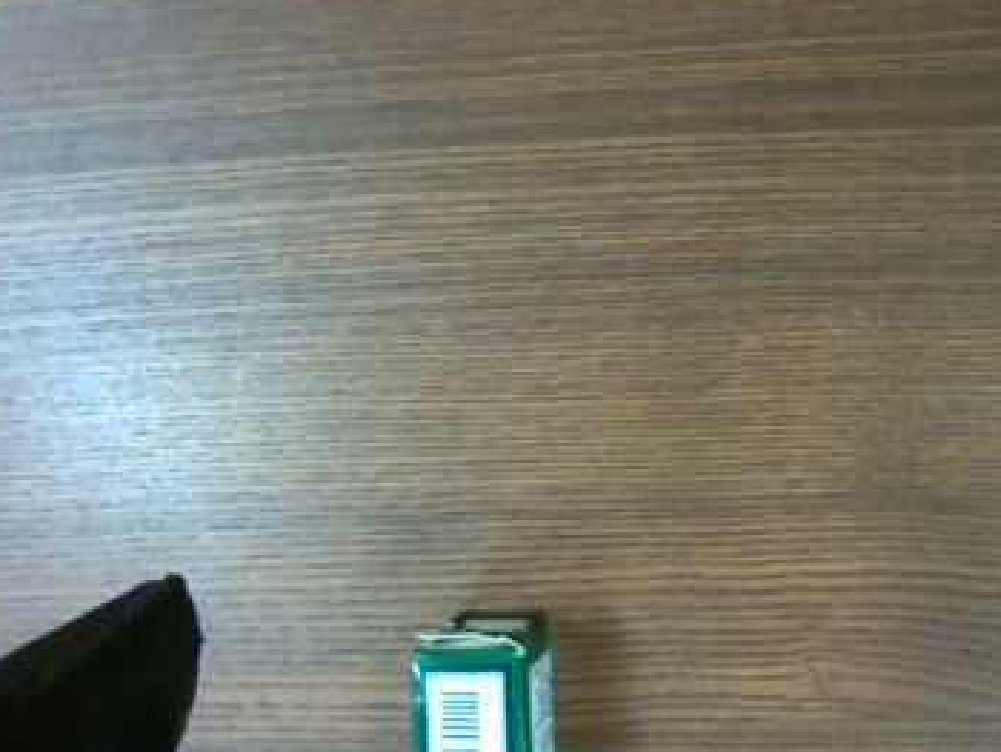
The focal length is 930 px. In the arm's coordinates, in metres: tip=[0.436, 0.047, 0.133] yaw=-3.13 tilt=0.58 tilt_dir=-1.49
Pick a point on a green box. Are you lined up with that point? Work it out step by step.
Green box: at (487, 656)
Spot straight below the gripper: (666, 513)
Offset right in the image ≈ -0.038 m
Offset up in the image ≈ -0.029 m
Image right, in the arm's axes = (cos(yaw), sin(yaw)) = (cos(-3.13), sin(-3.13)) = (-1.000, -0.012)
Image up, in the arm's axes = (-sin(yaw), cos(yaw)) = (0.012, -1.000)
Move = offset right · image right + offset up · image up = -0.038 · (-1.000, -0.012) + (-0.029) · (0.012, -1.000) = (0.038, 0.029) m
New position = tip + move = (0.436, 0.047) + (0.038, 0.029) = (0.474, 0.076) m
Length of the move = √(0.038² + 0.029²) = 0.048 m
Lined up (within 0.02 m)? 0.048 ≥ 0.02, so no
